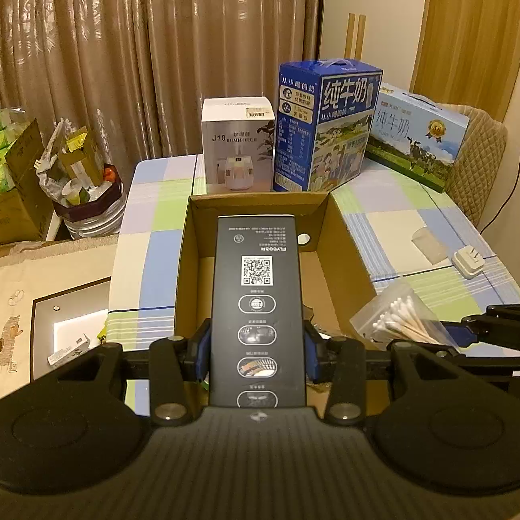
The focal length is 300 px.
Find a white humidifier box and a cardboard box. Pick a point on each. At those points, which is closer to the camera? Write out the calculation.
White humidifier box: at (238, 170), depth ≈ 57.1 cm
Cardboard box: at (325, 100), depth ≈ 44.9 cm
Depths: 44.9 < 57.1
Closer: cardboard box
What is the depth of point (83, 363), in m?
0.078
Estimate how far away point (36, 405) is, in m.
0.050
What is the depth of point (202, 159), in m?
0.720
